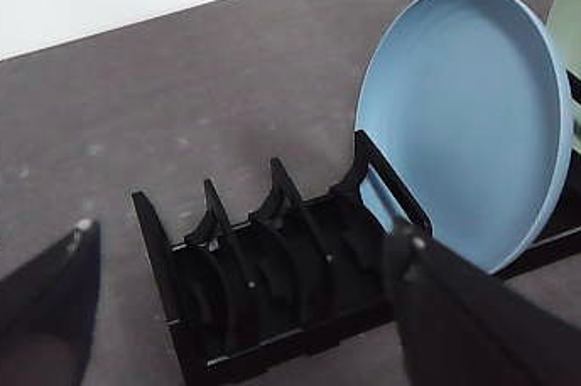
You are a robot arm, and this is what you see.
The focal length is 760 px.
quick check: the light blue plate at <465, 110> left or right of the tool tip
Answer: right
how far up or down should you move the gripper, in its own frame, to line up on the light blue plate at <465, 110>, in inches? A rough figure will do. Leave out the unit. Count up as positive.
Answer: -5
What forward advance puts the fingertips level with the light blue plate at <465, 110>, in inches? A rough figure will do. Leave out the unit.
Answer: 15
